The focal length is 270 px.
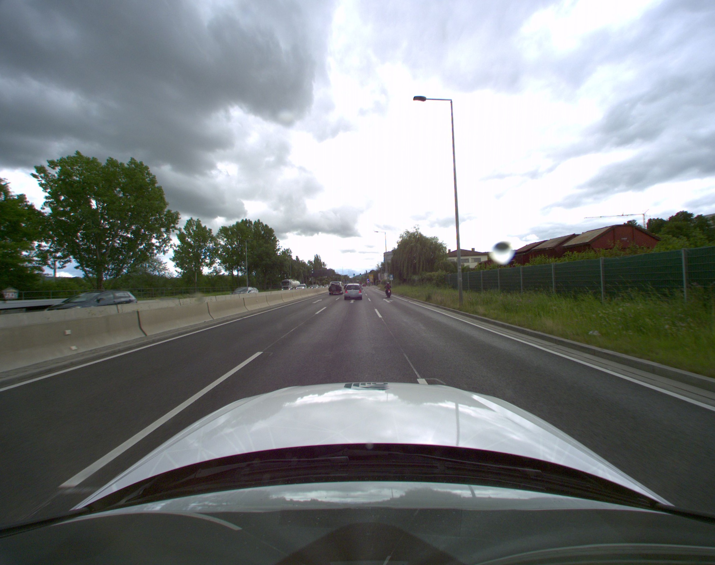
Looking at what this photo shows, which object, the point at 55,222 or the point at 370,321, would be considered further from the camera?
the point at 55,222

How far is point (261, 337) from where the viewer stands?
7657 mm

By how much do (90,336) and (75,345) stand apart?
16.5 inches

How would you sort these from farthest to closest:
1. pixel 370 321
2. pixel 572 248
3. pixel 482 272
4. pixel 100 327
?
pixel 482 272
pixel 572 248
pixel 370 321
pixel 100 327

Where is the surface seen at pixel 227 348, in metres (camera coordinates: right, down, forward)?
(-3.22, 1.60, 6.40)

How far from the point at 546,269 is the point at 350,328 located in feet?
34.0

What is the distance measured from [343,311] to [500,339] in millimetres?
9530

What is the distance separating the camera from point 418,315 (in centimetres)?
1272

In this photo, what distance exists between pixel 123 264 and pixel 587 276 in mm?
44518

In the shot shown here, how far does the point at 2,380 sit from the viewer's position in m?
4.17

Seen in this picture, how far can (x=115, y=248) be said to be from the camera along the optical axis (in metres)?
33.2

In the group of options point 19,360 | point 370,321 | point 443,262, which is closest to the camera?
point 19,360

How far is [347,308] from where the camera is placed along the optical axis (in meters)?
17.7

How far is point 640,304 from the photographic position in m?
7.09

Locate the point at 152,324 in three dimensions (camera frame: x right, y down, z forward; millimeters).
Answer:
(-6342, 1291, 8071)

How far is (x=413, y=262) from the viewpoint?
51435mm

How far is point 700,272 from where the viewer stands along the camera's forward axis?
7024mm

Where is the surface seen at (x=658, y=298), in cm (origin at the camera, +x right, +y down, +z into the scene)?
(806, 47, 727)

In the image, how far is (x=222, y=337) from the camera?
7894 mm

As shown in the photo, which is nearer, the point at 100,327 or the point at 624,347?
the point at 624,347

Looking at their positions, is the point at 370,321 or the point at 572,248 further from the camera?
the point at 572,248

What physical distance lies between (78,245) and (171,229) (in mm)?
10341

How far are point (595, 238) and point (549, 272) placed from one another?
167 inches
